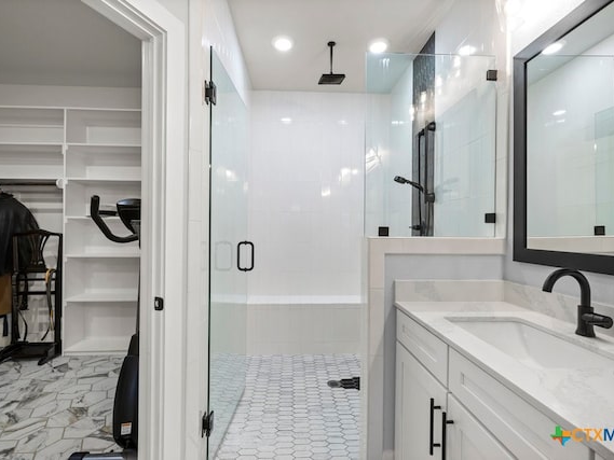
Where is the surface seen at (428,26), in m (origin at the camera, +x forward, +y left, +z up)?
(2.79, -0.88, 1.47)

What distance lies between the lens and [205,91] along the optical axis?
1.76 metres

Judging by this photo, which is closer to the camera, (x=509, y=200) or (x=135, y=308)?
(x=509, y=200)

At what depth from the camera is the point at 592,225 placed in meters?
1.32

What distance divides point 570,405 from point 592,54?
3.88ft

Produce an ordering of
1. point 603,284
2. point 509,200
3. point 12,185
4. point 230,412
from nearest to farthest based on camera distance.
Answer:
point 603,284 < point 509,200 < point 230,412 < point 12,185

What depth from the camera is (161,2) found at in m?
1.55

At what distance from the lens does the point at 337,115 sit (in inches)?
166

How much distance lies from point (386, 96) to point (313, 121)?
87.5 inches

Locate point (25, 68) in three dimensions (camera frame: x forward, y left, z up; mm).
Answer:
(3279, 2394, 1375)

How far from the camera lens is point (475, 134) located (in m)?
1.99

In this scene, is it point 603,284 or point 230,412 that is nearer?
point 603,284

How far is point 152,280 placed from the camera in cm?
159

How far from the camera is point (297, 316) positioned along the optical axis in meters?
3.77

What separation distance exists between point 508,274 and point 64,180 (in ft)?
11.6

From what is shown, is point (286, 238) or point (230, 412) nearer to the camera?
point (230, 412)

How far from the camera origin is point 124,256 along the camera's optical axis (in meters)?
3.50

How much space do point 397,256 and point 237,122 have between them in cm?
155

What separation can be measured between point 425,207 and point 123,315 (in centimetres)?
308

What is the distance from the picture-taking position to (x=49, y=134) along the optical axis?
365 cm

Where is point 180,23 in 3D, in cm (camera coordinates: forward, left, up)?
(161, 52, 86)

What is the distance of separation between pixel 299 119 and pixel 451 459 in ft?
11.8

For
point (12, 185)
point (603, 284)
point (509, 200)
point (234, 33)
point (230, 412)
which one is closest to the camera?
point (603, 284)
